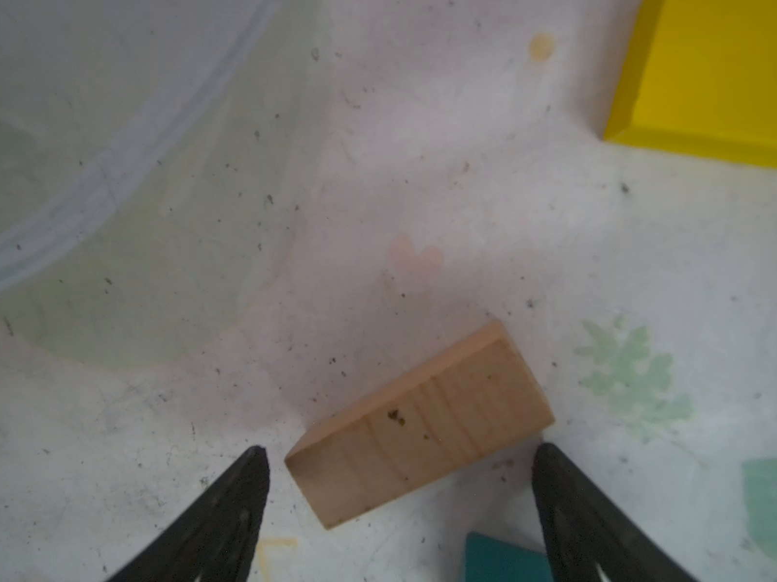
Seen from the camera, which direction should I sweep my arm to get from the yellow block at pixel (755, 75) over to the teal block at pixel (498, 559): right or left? left
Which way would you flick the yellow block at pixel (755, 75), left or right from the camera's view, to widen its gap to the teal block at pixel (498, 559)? right
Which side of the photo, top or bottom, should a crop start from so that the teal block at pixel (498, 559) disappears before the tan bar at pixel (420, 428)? bottom
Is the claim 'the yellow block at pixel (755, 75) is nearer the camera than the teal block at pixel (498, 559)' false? no
